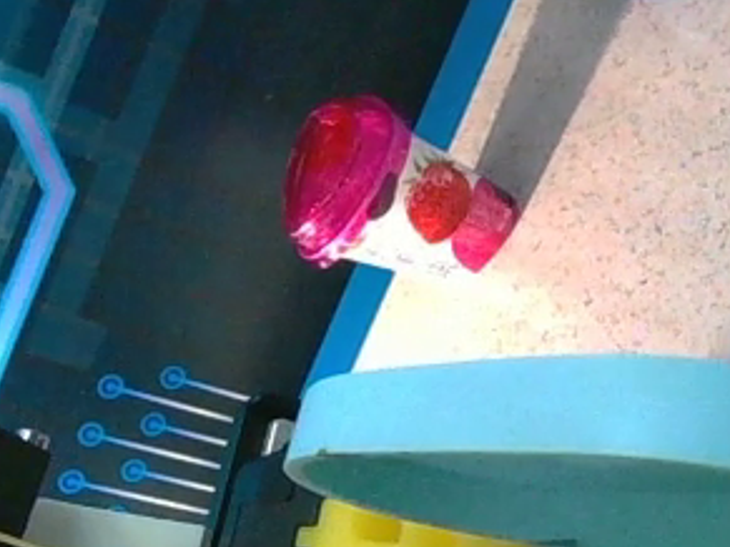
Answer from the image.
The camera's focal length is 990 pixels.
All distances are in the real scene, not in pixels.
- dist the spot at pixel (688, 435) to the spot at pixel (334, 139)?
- About 0.465 meters
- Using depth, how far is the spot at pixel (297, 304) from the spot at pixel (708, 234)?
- About 0.348 meters
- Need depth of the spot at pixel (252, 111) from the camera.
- About 0.665 meters
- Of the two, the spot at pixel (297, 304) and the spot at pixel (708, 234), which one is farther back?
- The spot at pixel (297, 304)
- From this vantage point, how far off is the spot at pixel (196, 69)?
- About 0.642 meters
